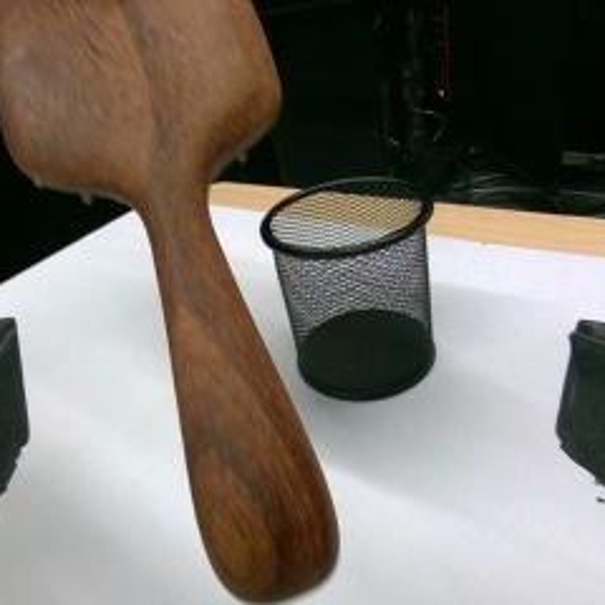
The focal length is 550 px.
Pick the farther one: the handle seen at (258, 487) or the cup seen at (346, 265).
the cup
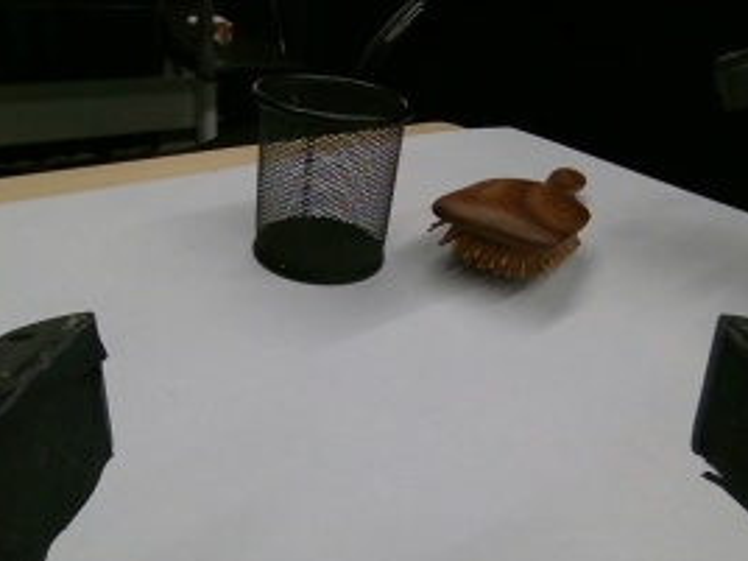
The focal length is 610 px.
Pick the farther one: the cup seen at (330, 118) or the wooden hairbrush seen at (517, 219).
the wooden hairbrush
